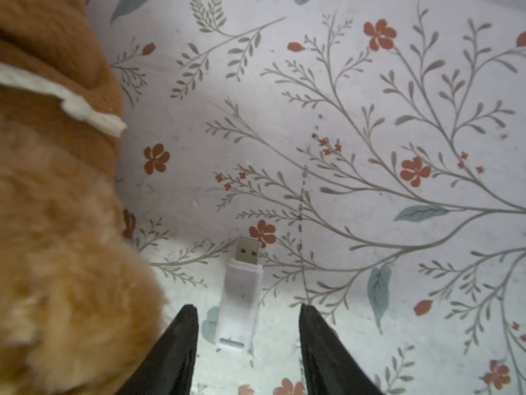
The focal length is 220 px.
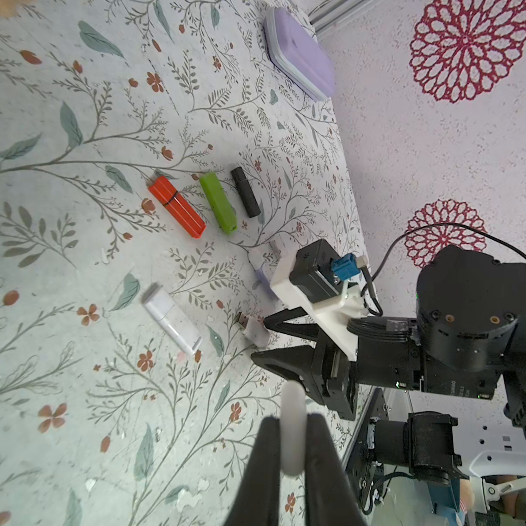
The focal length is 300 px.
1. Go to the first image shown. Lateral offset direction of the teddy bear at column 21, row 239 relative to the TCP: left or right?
Left.
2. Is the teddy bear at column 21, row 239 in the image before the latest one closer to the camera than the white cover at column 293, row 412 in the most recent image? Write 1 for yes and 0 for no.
1
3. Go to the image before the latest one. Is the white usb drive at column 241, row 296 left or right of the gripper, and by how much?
Left by 0.4 centimeters.
